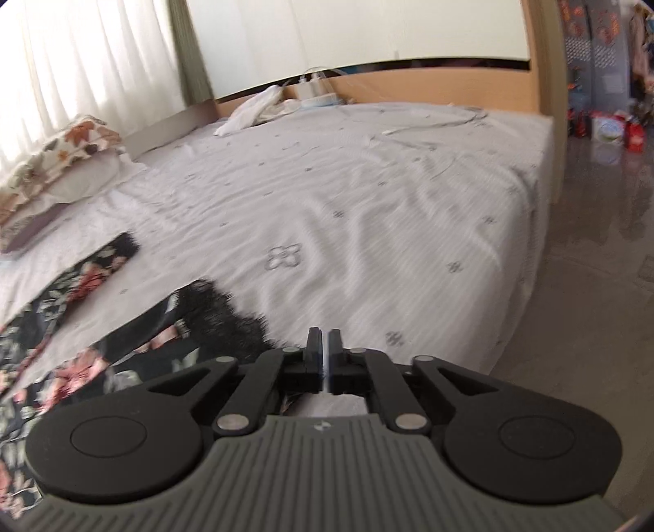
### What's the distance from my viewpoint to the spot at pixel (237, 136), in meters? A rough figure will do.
About 0.87 meters.

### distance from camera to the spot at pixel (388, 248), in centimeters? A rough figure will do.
About 27 centimeters.

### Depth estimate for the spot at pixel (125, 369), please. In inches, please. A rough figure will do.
About 8 inches.

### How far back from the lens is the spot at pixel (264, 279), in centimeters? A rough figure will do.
About 28 centimeters.

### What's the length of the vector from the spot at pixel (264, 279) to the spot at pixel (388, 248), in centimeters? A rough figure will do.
About 12 centimeters.

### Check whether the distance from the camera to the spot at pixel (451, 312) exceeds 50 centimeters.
No.

